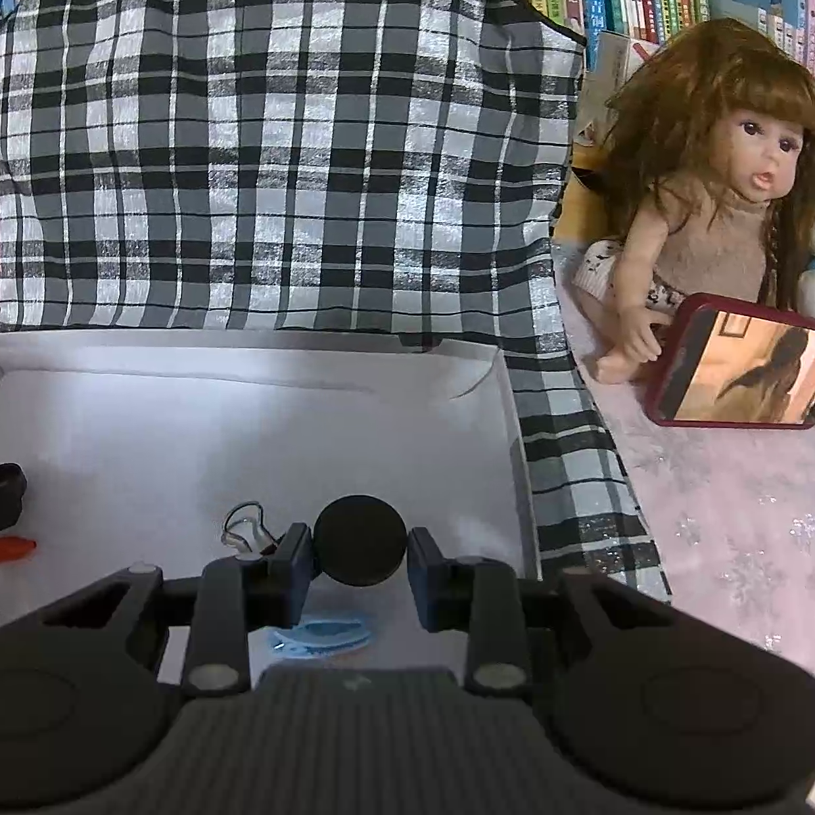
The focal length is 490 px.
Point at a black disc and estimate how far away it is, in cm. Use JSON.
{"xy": [359, 541], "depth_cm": 14.7}
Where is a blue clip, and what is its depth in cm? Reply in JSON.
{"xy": [322, 635], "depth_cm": 16.0}
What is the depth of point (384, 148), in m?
0.261
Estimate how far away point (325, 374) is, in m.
0.240
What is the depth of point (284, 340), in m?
0.231
